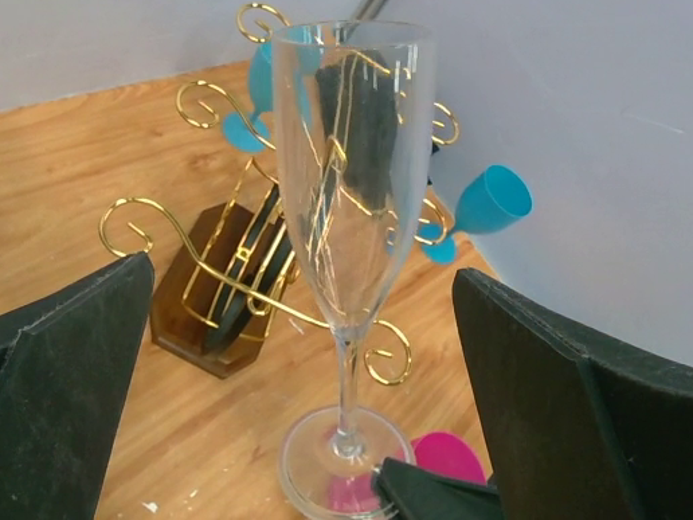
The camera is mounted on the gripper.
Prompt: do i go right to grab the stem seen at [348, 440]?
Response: yes

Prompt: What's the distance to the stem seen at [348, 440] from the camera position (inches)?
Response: approximately 9.8 inches

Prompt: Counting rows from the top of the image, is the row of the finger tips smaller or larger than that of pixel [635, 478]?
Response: smaller

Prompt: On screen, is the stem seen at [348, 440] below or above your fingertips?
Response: below

